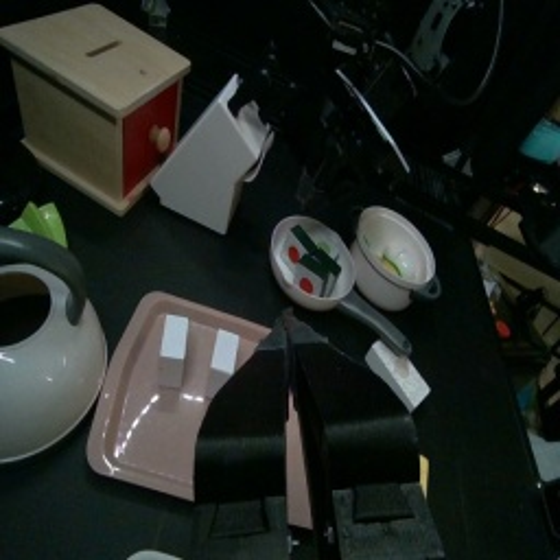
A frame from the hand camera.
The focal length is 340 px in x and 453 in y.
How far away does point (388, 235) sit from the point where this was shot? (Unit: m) 0.477 metres
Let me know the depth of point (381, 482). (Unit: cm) 7.1 centimetres
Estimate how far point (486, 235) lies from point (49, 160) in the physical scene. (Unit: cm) 70.3 centimetres
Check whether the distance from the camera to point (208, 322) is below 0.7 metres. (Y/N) Y
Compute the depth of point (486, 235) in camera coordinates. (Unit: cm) 64.5 centimetres
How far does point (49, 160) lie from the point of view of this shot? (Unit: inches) 15.1 inches
